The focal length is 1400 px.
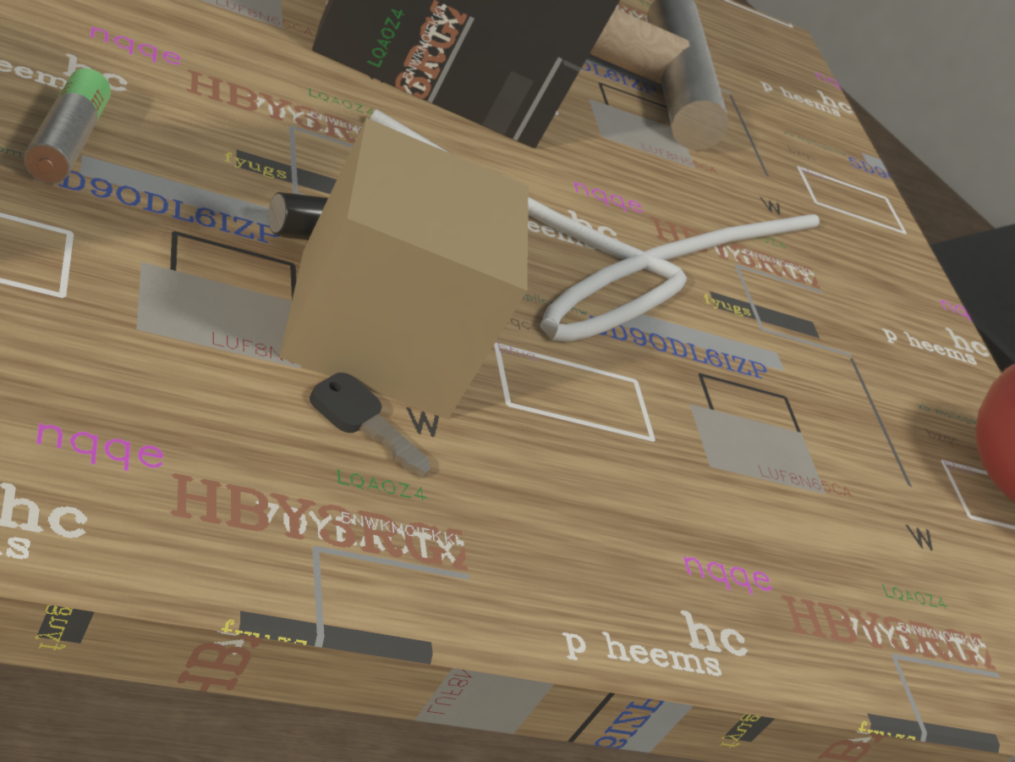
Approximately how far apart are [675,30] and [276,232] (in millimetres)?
308

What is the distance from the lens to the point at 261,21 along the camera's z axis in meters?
0.567

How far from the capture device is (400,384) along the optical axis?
1.423ft

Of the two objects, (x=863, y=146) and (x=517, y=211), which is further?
(x=863, y=146)

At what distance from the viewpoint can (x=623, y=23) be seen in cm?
67.2

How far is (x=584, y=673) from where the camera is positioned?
15.42 inches

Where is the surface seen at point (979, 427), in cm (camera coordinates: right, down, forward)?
(18.8, 1.9, 55.6)

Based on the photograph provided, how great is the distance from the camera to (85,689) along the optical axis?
140.8 cm

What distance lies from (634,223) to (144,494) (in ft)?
0.929

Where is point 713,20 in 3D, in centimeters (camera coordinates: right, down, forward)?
(11.7, -20.5, 79.7)

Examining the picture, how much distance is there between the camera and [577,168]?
1.964ft

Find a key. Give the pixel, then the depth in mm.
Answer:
(364, 416), 420 mm

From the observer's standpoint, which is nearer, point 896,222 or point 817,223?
point 817,223

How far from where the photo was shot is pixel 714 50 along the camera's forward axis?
0.765 metres

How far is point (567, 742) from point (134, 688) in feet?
1.677

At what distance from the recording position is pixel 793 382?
554 mm

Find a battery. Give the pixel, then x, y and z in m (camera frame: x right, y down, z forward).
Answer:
(67, 126), at (-0.138, -0.080, 0.437)

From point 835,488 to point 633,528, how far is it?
105mm
